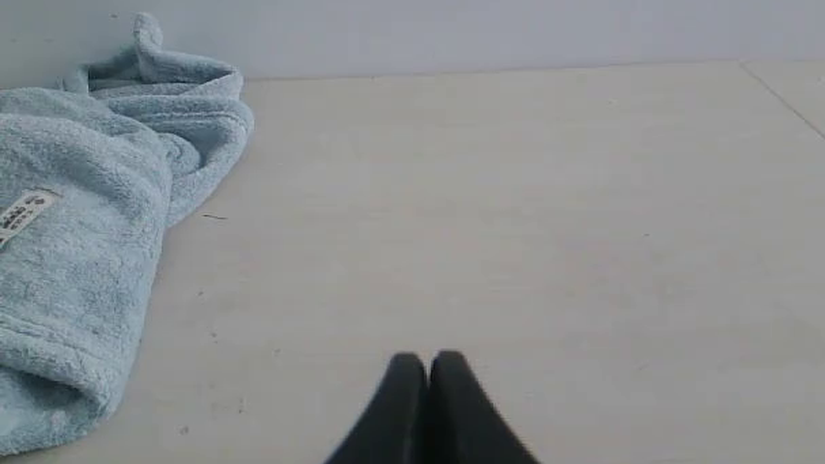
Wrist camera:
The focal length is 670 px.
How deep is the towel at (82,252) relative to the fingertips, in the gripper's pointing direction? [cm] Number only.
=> 25.0
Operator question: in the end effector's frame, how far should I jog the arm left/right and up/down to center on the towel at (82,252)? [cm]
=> left by 19.3, then down by 7.7
